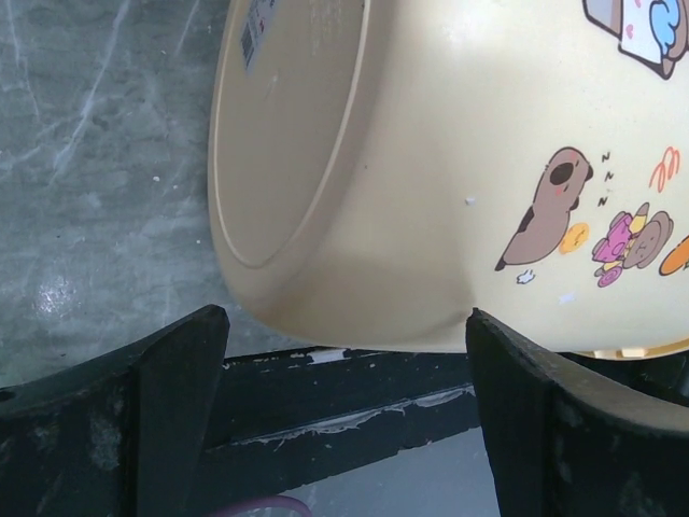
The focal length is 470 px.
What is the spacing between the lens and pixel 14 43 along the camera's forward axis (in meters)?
0.222

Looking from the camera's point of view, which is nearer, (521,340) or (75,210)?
(521,340)

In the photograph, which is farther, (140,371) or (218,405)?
(218,405)

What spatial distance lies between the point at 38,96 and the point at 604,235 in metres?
0.258

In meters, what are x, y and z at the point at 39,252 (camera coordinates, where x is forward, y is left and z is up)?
(0.248, 0.159, 0.003)

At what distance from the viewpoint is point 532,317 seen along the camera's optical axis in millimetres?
156

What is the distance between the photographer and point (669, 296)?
180 mm

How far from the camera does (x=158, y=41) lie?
0.252m

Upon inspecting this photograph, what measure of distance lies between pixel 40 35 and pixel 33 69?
0.016 m

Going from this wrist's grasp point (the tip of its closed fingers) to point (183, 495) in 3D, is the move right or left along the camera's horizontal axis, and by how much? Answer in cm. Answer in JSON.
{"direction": "left", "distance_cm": 4.1}

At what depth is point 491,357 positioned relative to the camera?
11.8 centimetres

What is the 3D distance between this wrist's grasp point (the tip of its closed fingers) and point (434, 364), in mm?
304

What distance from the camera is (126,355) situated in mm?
101

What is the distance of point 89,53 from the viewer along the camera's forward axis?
0.238 meters

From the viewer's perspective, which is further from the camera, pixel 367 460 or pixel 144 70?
pixel 367 460

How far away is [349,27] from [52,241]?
0.701 ft

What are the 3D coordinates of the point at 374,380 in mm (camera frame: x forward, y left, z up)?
(394, -26, -104)

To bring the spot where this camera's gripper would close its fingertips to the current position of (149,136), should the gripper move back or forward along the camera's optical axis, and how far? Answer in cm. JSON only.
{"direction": "forward", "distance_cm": 11.2}

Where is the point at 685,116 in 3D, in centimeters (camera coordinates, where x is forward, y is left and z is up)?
(13.2, -10.0, 4.2)

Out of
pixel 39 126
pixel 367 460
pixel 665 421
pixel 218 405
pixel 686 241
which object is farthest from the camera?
pixel 367 460

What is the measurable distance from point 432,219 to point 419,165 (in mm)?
16

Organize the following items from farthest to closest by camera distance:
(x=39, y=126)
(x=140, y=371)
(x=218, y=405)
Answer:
(x=218, y=405) → (x=39, y=126) → (x=140, y=371)

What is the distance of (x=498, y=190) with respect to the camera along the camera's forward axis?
0.118 metres

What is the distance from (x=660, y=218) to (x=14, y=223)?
286mm

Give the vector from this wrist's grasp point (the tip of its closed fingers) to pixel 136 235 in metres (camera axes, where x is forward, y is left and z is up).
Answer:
(0.121, 0.119, 0.032)

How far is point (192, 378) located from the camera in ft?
0.396

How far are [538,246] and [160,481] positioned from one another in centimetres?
11.5
